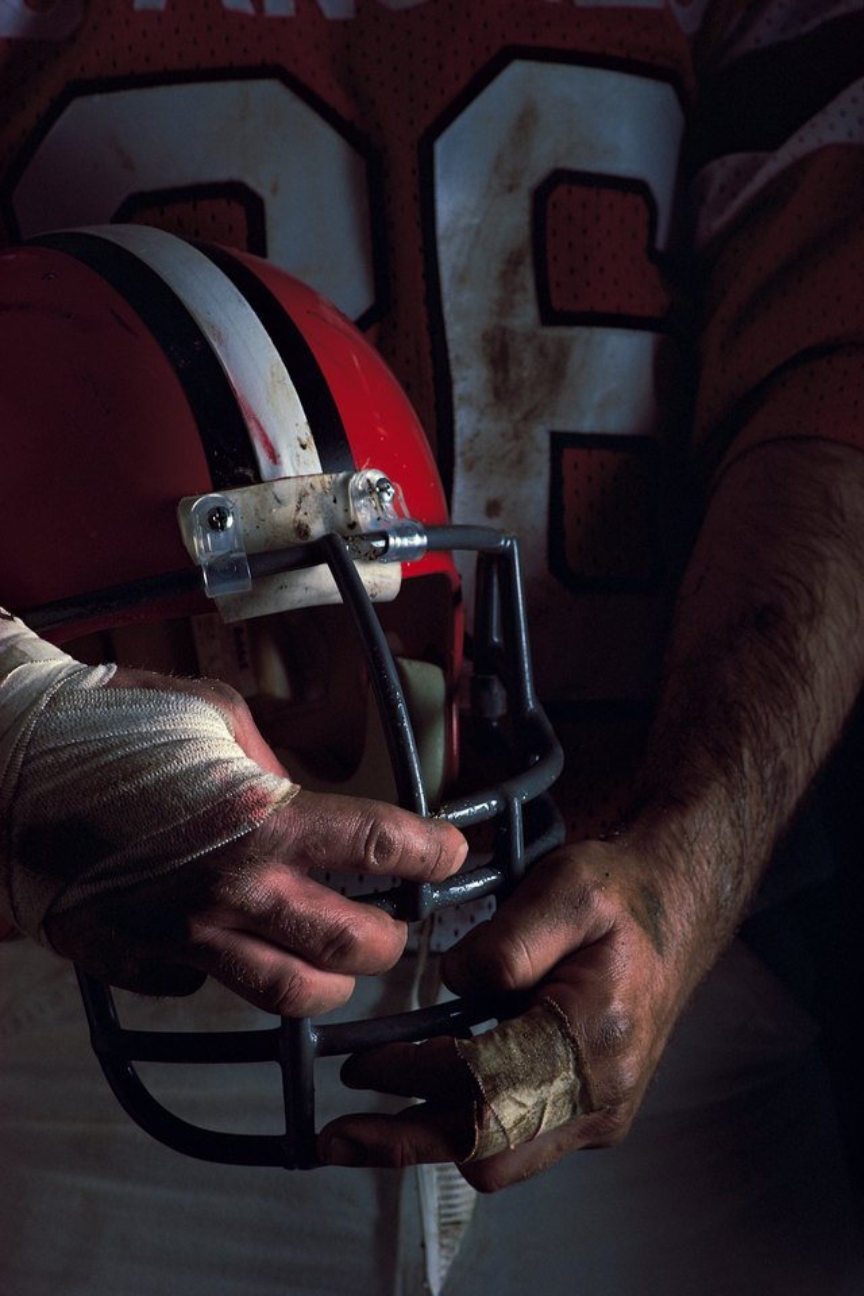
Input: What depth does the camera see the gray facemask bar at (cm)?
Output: approx. 51.3 centimetres
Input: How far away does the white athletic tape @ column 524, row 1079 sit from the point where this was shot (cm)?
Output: approx. 51.7 centimetres
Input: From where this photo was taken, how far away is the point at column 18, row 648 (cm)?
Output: approx. 51.5 centimetres
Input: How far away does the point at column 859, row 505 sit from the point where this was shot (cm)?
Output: approx. 73.5 centimetres
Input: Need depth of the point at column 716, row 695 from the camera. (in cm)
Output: approx. 69.7 centimetres
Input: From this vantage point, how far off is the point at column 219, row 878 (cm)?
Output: approx. 48.3 centimetres
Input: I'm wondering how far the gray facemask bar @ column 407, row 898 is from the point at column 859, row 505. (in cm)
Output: approx. 32.1 centimetres
